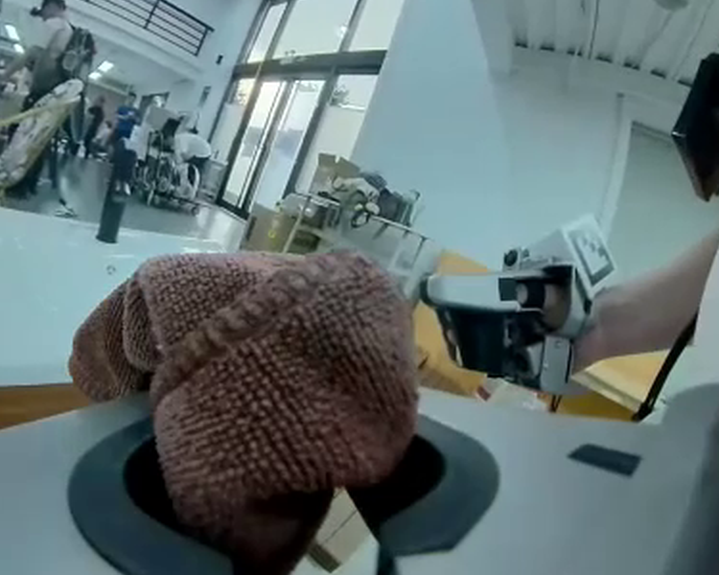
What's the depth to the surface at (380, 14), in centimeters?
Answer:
Looks like 290.0 centimeters.
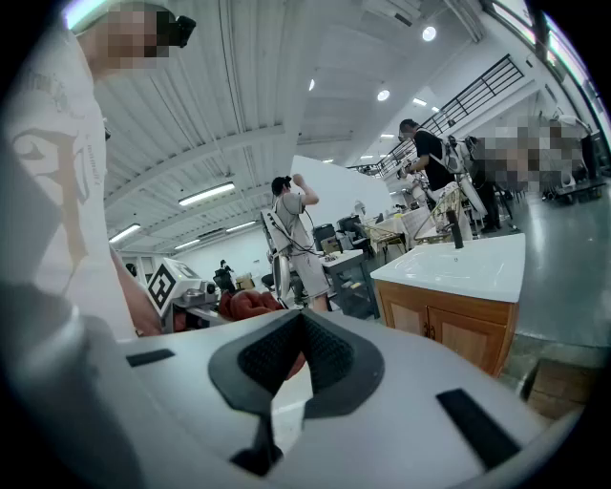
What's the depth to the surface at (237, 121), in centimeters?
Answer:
Looks like 149.6 centimeters.
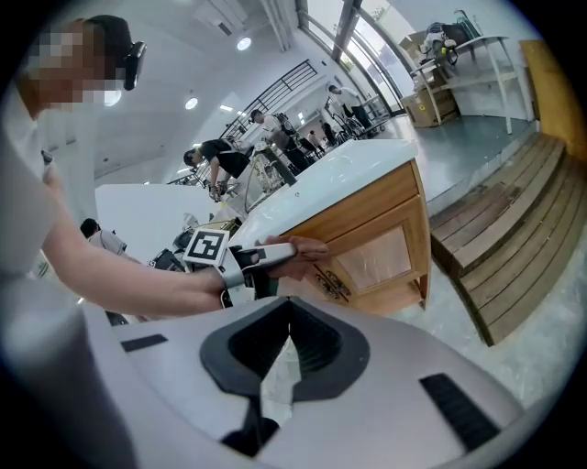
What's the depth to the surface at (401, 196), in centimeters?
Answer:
Looks like 20.6 centimeters.
